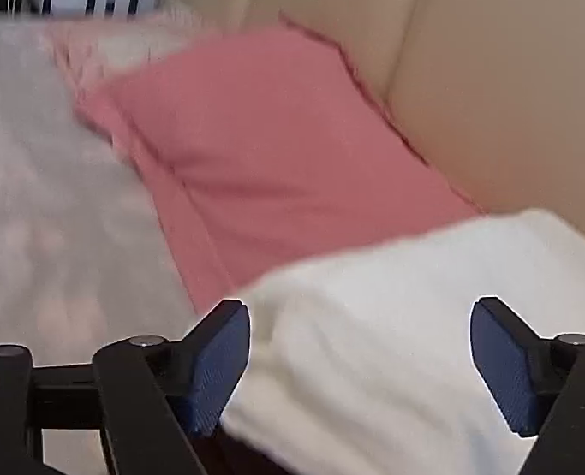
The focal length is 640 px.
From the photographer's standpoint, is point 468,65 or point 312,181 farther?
point 468,65

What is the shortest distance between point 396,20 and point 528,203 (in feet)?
1.19

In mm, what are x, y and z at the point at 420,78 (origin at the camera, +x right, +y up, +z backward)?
(189, 237, -923)

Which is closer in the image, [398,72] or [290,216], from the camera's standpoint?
[290,216]

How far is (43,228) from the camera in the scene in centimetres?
69.7

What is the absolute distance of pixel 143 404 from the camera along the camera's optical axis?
0.282 ft

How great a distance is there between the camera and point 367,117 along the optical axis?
0.85m

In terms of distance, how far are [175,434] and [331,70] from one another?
0.89 meters

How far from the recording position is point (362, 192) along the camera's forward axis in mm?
709

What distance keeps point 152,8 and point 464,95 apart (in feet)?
3.64

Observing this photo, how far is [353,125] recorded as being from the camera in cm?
81.3

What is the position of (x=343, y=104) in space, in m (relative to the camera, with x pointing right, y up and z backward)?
(0.067, 0.179, -0.854)

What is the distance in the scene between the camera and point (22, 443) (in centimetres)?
7.5

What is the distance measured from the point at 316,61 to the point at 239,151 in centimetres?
24.1

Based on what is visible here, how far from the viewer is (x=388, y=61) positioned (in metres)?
0.97

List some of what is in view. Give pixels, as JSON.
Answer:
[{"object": "folded white textured garment", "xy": [429, 325]}]

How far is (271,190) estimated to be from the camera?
721mm

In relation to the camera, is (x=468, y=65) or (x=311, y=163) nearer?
(x=311, y=163)
